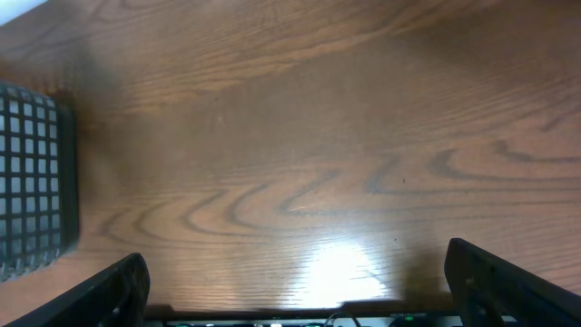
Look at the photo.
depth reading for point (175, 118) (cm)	55.5
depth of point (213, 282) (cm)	50.5
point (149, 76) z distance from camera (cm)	58.4
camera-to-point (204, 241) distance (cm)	51.7
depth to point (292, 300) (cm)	45.4
